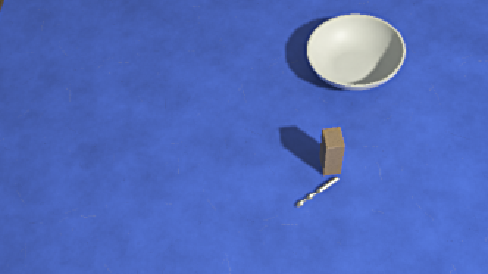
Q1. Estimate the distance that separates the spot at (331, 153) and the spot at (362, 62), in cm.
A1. 20.4

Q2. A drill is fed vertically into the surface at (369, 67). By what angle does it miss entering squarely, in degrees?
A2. 1

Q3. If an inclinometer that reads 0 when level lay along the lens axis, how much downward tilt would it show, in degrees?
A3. 56

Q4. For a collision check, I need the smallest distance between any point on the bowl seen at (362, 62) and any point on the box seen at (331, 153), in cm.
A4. 8.8

